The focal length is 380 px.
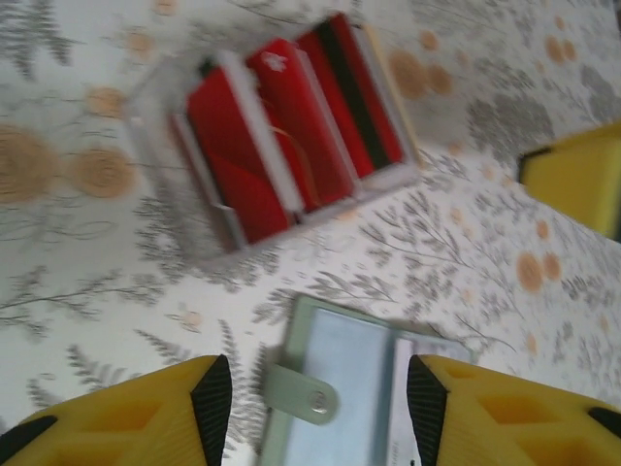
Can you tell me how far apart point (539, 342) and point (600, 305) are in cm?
12.8

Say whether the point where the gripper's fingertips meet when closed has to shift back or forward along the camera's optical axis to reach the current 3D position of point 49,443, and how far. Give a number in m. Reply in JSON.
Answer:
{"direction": "back", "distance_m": 0.038}

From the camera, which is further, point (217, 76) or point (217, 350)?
point (217, 350)

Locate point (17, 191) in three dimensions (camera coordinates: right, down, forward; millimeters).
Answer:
(-141, -20, 178)

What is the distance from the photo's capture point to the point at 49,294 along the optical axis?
17.7 cm

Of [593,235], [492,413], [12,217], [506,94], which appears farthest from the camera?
[593,235]

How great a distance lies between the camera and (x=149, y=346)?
0.635ft

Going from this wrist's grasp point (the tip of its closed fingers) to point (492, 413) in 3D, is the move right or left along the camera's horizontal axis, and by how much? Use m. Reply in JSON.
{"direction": "right", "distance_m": 0.031}

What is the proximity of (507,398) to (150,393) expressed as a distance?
0.066 metres

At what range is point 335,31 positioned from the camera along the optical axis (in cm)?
19.9

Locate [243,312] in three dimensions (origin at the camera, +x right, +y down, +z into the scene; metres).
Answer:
(-0.041, 0.046, 0.220)

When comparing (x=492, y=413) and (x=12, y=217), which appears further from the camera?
(x=12, y=217)

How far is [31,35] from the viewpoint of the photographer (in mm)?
192

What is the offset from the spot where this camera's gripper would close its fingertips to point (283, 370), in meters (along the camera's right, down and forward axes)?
(-0.018, 0.041, 0.115)

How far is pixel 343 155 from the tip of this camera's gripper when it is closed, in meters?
0.130

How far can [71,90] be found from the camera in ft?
0.646

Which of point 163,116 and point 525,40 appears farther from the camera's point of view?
point 525,40

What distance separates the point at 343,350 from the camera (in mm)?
240

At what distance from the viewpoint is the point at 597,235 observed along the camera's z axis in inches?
17.42

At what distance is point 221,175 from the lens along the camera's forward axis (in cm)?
19.5

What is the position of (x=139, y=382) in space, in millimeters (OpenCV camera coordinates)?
(-35, 30, 75)

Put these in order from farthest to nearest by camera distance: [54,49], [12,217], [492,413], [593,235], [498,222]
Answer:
[593,235] → [498,222] → [54,49] → [12,217] → [492,413]

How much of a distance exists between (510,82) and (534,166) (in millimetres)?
311

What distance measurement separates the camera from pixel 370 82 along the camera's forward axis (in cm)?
19.9

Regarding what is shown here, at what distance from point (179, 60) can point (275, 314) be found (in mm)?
165

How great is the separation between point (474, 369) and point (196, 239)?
0.170 metres
